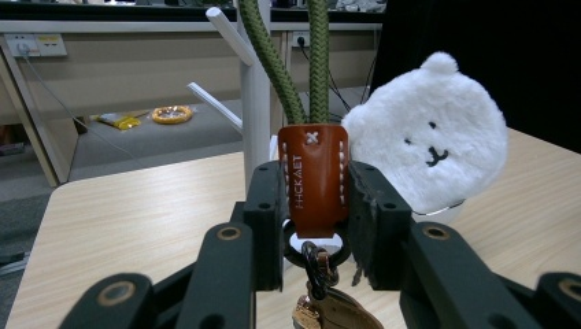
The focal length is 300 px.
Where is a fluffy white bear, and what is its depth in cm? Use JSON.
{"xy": [426, 129], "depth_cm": 26.8}
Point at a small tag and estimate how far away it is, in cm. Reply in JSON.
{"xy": [313, 144], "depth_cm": 9.8}
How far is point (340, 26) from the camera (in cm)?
153.4
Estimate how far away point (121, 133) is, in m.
1.860
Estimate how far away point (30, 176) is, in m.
1.445
